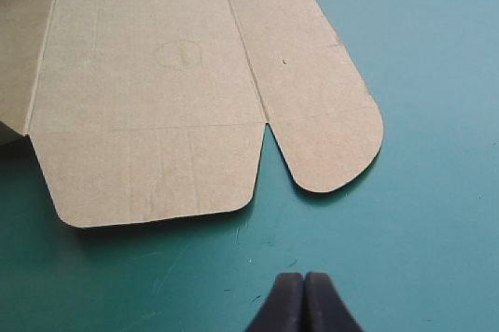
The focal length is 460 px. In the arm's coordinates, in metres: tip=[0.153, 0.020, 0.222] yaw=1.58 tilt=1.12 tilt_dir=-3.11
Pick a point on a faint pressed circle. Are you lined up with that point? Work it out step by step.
Faint pressed circle: pixel (177, 52)
Going straight down, the gripper lands: below the image
Offset right in the image: about -0.127 m
Offset up in the image: about 0.342 m
Image right, in the arm's axes = (cos(yaw), sin(yaw)) = (cos(1.58), sin(1.58)) = (-0.009, 1.000)
Image up, in the arm's axes = (-sin(yaw), cos(yaw)) = (-1.000, -0.009)
Move = offset right * image right + offset up * image up = -0.127 * (-0.009, 1.000) + 0.342 * (-1.000, -0.009) = (-0.341, -0.130) m
New position = tip + move = (0.153, 0.020) + (-0.341, -0.130) = (-0.188, -0.110) m
Distance to move = sqrt((-0.341)^2 + (-0.130)^2) = 0.365 m
Lined up (within 0.02 m)? 0.365 >= 0.02, so no
